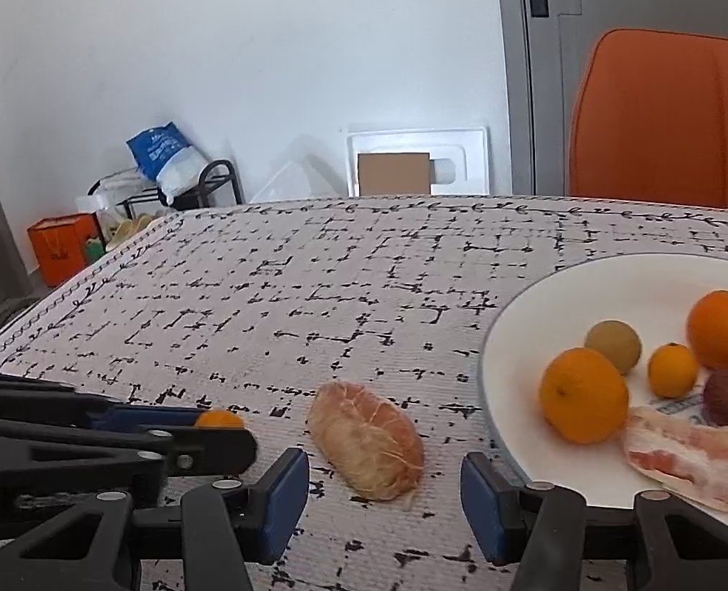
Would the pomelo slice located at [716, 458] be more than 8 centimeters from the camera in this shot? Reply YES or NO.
YES.
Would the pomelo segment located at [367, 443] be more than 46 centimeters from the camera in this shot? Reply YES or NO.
NO.
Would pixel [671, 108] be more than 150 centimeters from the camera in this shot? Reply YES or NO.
NO.
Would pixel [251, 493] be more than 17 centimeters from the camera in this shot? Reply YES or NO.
NO.
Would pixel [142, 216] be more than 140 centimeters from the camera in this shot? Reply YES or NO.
YES.
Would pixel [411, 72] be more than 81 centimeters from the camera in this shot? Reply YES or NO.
YES.
